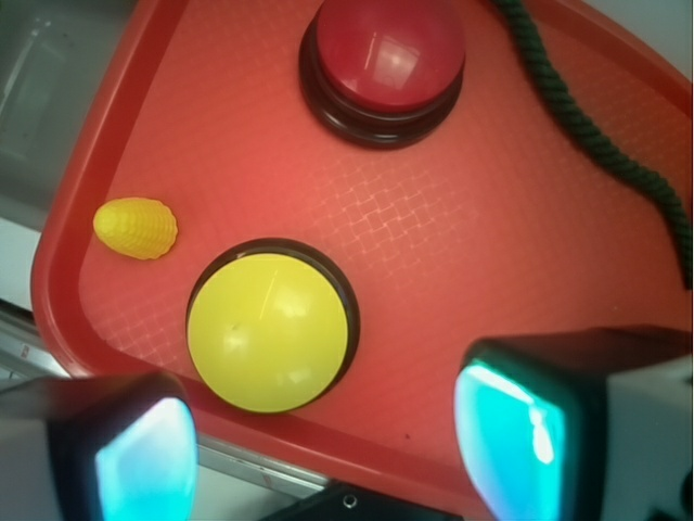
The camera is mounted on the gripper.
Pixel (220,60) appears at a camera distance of 7.3 in.
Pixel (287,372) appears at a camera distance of 6.0 in.
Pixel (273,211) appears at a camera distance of 7.4 in.
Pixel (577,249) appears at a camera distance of 7.7 in.
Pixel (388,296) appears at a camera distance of 7.5 in.
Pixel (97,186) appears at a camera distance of 6.9 in.
